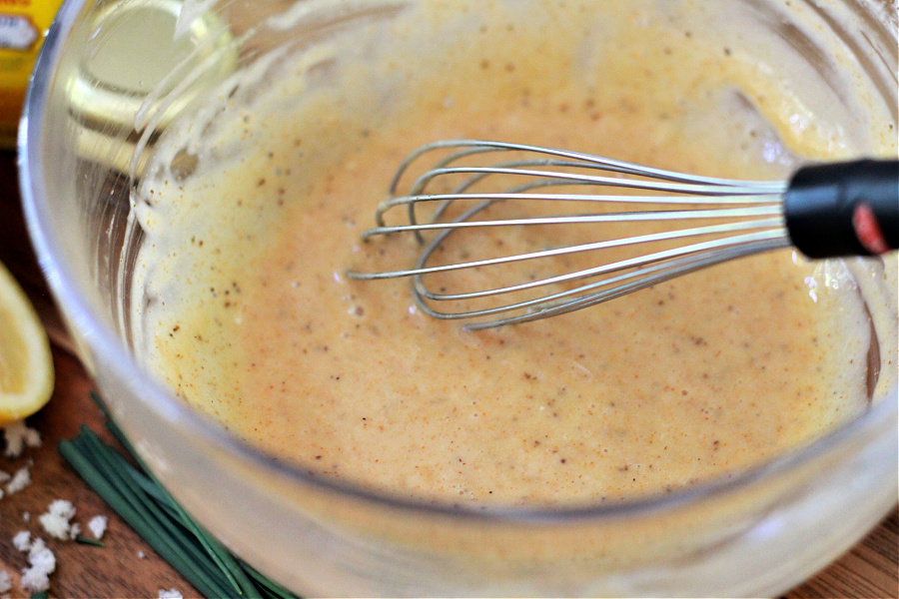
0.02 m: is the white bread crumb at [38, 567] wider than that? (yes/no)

no

